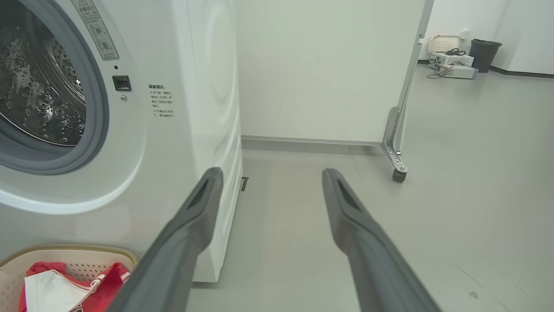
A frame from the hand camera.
The point at (140,16) is how far from the camera, in cm? Just the number. Answer: 27.8
The point at (106,127) is how far from the camera, in cm? Just the number. Answer: 37.2
The point at (405,103) is how far from the camera, in cm? Just the number. Answer: 97.7
The point at (248,109) is how far from the camera, in cm? Just the number. Answer: 100.8
